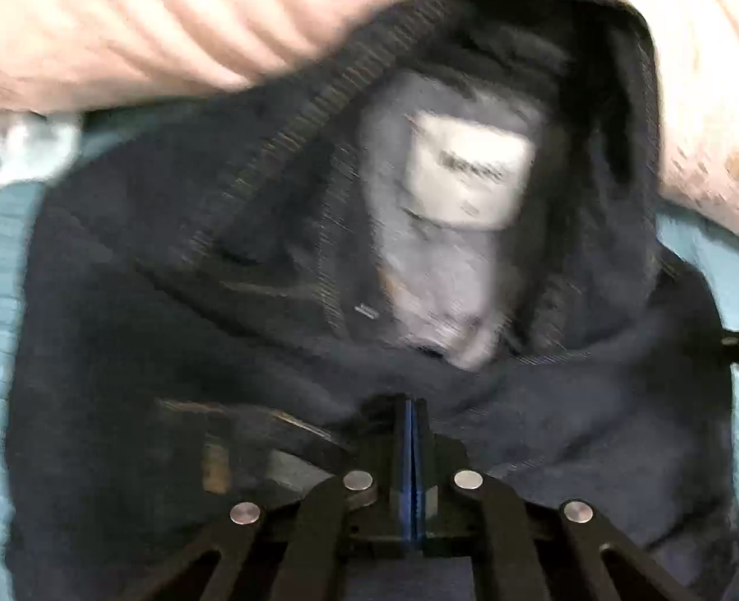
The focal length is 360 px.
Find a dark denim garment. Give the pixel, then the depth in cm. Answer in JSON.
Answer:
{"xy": [173, 353], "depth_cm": 13.9}

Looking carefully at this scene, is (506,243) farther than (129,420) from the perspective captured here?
Yes

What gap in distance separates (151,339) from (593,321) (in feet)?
0.715

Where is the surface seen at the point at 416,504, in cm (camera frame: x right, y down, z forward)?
(1.0, 4.8, 7.4)

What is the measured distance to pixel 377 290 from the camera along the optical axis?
155mm

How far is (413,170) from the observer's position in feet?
0.466

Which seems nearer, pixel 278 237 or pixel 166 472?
pixel 166 472

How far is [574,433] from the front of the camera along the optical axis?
0.484 ft

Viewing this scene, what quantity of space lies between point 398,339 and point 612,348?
12.6 cm

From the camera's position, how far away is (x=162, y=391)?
13.1cm

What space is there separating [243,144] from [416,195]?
8.1 centimetres

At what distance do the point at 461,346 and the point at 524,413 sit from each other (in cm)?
4.4

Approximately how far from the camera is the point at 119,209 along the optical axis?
0.494 ft

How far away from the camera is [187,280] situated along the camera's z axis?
0.492 feet

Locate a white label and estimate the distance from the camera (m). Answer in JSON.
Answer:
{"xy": [468, 184], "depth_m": 0.144}

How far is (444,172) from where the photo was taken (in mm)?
141

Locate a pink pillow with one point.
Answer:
(173,22)

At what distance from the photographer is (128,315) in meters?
0.141

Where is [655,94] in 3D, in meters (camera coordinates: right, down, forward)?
(0.121, -0.095, 0.097)
